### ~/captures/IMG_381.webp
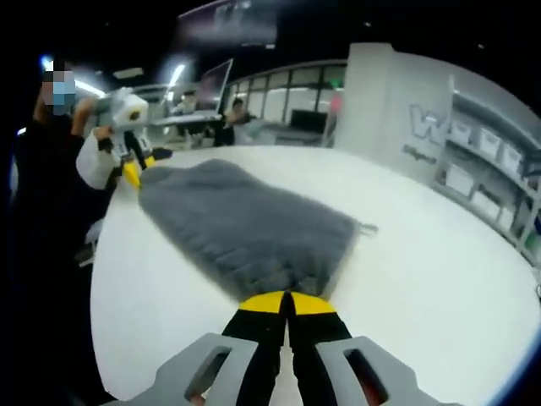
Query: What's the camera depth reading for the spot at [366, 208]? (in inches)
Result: 13.2
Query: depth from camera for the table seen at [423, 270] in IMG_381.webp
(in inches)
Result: 7.3
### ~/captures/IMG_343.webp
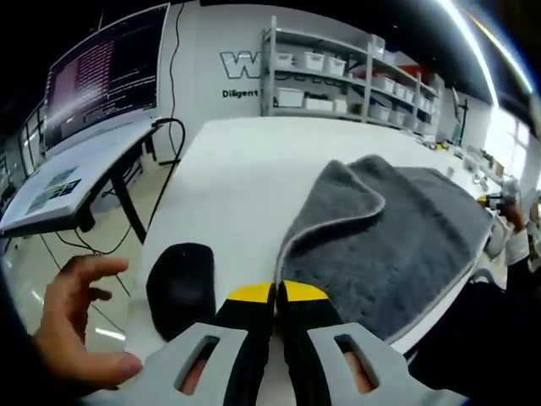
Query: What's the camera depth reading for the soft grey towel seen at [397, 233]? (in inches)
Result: 7.8
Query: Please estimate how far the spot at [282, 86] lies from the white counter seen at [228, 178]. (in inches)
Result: 107.7
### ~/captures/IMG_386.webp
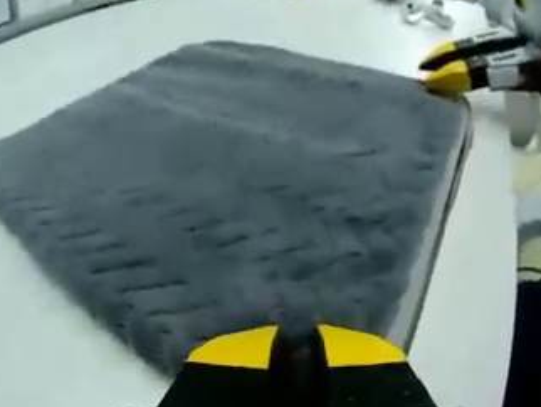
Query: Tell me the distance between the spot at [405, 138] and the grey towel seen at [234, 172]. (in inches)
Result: 5.1
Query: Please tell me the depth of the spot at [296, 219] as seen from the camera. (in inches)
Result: 7.2
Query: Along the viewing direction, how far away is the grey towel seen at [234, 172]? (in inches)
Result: 8.5
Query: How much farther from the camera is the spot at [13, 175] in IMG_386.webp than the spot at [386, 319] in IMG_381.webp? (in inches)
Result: 3.5
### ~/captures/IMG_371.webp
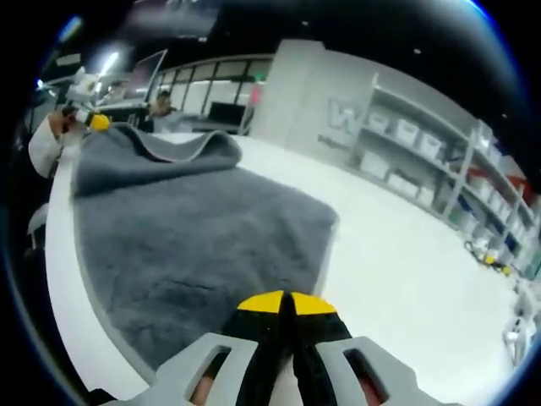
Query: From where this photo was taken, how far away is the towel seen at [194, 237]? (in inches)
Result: 5.5
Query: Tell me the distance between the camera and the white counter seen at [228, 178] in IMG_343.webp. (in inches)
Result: 13.0
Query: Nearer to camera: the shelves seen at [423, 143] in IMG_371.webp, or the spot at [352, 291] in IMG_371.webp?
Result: spot at [352, 291] in IMG_371.webp
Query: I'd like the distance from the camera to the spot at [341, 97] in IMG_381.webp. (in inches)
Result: 94.3
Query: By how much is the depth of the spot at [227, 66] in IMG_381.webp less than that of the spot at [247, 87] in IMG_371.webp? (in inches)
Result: 110.3
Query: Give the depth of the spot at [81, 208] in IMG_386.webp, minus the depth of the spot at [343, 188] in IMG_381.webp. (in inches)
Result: -9.3
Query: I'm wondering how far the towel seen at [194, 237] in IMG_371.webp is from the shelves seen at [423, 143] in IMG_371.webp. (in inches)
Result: 93.6
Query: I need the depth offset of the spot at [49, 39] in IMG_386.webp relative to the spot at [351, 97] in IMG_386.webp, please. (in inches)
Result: 14.1
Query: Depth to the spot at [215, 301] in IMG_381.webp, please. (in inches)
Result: 5.1
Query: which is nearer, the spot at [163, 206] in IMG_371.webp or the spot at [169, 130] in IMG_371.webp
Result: spot at [163, 206] in IMG_371.webp
